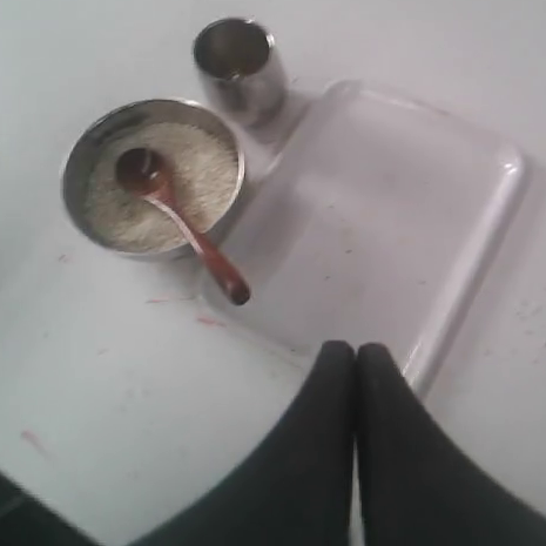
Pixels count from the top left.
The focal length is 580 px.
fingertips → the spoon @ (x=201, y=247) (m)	0.329
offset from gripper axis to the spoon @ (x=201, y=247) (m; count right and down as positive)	[-0.111, 0.084]
